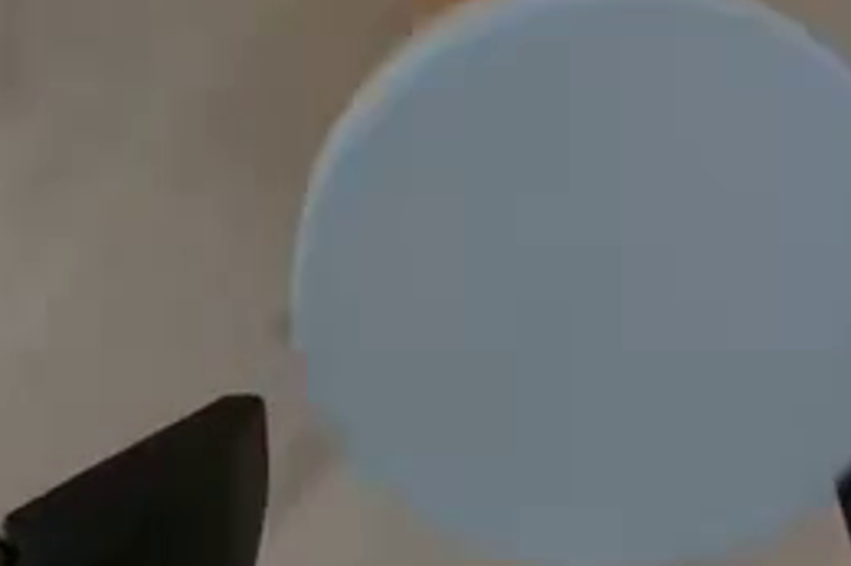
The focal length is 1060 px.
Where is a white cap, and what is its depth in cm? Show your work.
Position in the image: (613, 276)
Opposite edges: (430, 516), (797, 26)
Apparent size = √((797 - 430)² + (516 - 26)²) = 612 px
True size ≈ 4.9 cm
Depth = focal length × true size / apparent size = 1060 × 4.9 / 612 = 8.5 cm
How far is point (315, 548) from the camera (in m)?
0.17
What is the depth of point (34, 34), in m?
0.13
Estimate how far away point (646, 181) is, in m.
0.08
